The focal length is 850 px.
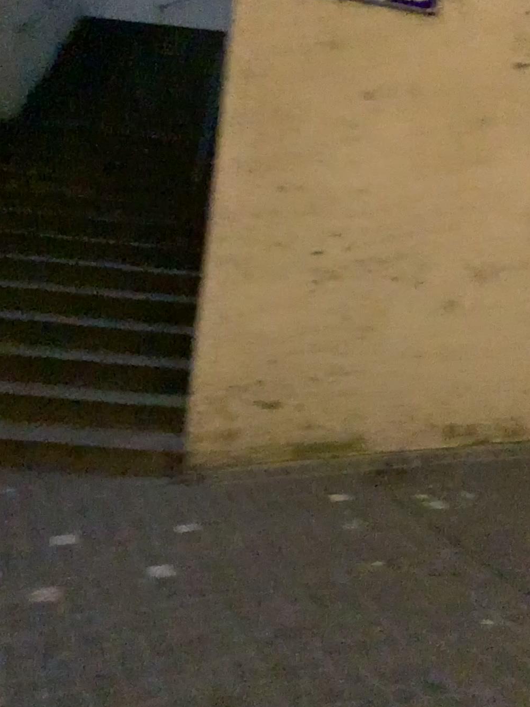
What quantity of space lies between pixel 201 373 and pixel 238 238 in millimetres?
748

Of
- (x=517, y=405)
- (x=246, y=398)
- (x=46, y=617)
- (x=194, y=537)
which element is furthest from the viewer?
(x=517, y=405)

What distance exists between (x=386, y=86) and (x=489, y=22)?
2.28ft

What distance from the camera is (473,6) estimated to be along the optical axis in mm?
4662

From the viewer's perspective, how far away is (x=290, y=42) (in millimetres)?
4482

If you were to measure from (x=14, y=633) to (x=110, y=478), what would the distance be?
1607 mm

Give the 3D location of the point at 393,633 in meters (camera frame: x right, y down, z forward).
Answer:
(0.44, 0.97, 2.99)

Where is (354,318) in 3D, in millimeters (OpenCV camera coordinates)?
(493, -196, 4727)

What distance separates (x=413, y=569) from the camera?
11.4ft

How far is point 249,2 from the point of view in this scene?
14.5 feet

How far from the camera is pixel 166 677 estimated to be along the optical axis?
264 centimetres

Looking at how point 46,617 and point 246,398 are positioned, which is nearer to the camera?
point 46,617

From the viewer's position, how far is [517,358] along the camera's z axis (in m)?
4.97

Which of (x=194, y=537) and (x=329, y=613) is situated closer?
(x=329, y=613)

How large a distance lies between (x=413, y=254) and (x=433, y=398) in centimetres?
83

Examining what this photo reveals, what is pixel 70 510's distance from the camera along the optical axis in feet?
12.7

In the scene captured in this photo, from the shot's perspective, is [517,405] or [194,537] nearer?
[194,537]

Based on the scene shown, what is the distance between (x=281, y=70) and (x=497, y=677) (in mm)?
3130

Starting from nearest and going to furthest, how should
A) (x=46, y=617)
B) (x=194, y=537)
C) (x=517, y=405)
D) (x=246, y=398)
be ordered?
(x=46, y=617) → (x=194, y=537) → (x=246, y=398) → (x=517, y=405)

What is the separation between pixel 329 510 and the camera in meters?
4.11

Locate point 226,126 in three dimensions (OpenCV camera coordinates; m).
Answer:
(-0.20, -1.19, 4.44)

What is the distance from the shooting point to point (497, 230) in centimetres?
486

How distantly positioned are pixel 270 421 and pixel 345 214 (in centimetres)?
121
